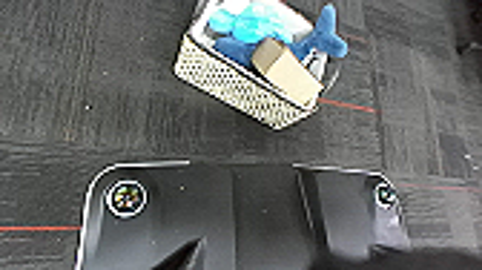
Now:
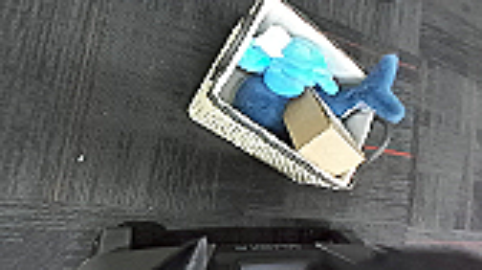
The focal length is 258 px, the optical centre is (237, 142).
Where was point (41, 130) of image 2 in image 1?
[53, 85]
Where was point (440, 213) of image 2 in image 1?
[412, 160]
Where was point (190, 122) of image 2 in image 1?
[176, 79]
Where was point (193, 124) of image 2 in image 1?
[179, 81]
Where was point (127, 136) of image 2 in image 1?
[124, 90]
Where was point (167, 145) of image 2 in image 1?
[159, 98]
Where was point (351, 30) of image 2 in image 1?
[303, 10]
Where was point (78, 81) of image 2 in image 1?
[82, 48]
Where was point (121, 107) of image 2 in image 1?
[118, 68]
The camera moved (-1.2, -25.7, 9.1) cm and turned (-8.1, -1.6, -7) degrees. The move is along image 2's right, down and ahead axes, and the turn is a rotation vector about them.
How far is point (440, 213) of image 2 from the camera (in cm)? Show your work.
Match in image 1: (412, 160)
Lens distortion: small
With the camera's turn undone = (412, 160) rotated by (8.1, 1.6, 7) degrees = (420, 146)
Disparity in y = 146 - 213 = -67 px
Pixels from centre = 146 - 142 = 4 px
Depth = (focal length × move down - pixels from centre × move ahead) / disparity = (258 × (-25.7) - 4 × 9.1) / (-67) = (-6630.6 - 36.4) / (-67) = -6667 / (-67) = 99.5 cm
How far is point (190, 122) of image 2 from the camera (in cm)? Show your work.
Match in image 1: (176, 79)
Lens distortion: small
With the camera's turn undone = (176, 79) rotated by (8.1, 1.6, 7) degrees = (192, 32)
Disparity in y = 32 - 122 = -90 px
Pixels from centre = 32 - 142 = -110 px
Depth = (focal length × move down - pixels from centre × move ahead) / disparity = (258 × (-25.7) - (-110) × 9.1) / (-90) = (-6630.6 - (-1001)) / (-90) = -5629.6 / (-90) = 62.6 cm
